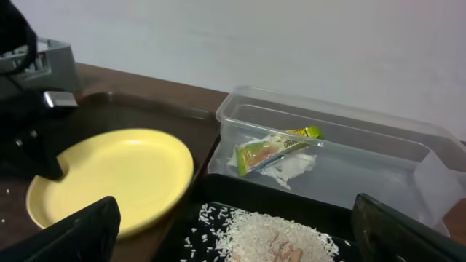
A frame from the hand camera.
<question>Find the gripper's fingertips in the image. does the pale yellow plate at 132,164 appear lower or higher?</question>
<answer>higher</answer>
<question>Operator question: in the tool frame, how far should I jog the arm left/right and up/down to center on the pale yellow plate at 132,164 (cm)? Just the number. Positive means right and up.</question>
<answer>-14.5, -11.7</answer>
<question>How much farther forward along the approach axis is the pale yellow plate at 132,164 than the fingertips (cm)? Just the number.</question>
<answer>21.8</answer>
